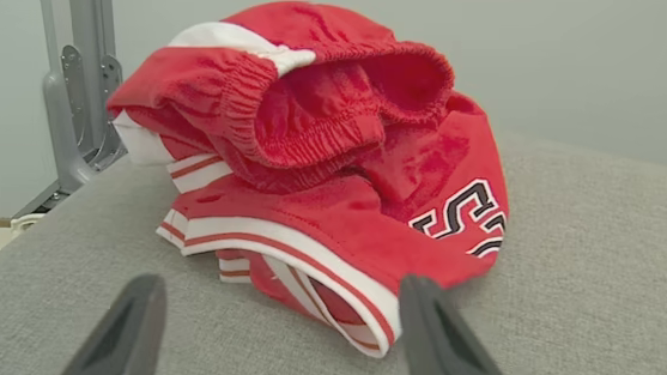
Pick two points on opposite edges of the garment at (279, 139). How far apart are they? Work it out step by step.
Actual span ≈ 20.4 cm
Edge pixels: (139, 68), (498, 251)
Apparent span = sqrt((498 - 139)^2 + (251 - 68)^2) = 403 px
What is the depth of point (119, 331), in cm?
9.0
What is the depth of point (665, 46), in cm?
69.0
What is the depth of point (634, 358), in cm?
27.6
